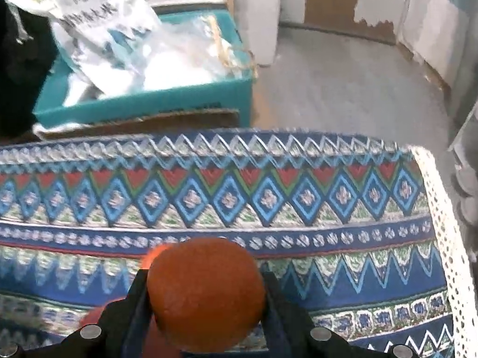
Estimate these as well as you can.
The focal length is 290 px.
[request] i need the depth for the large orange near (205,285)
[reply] Approx. 90 mm
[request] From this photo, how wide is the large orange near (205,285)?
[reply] Approx. 39 mm
